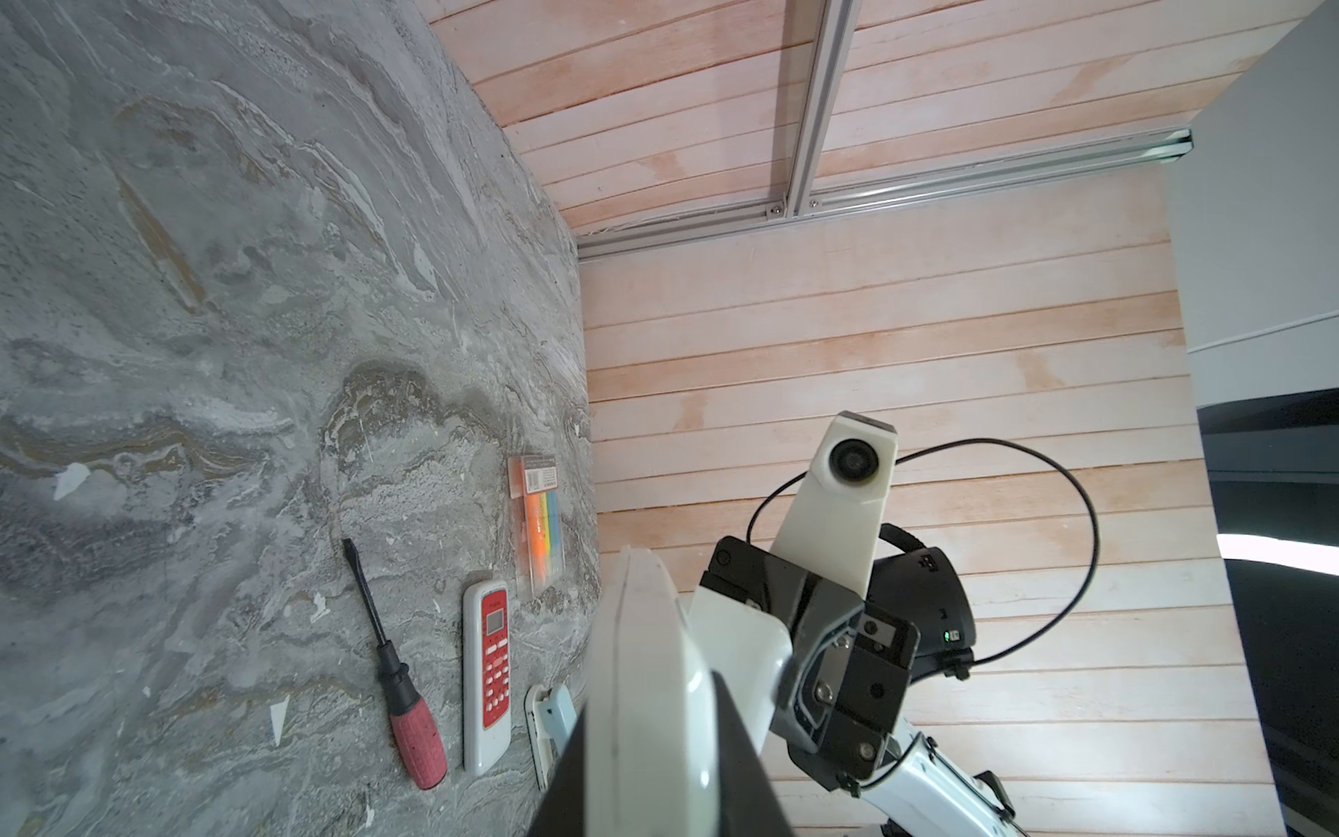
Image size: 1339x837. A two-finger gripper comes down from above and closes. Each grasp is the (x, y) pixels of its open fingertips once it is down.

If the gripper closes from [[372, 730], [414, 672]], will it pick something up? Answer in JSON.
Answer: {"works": true}

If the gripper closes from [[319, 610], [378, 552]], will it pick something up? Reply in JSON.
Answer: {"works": false, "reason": "slips"}

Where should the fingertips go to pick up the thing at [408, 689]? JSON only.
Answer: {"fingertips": [[366, 693], [404, 652]]}

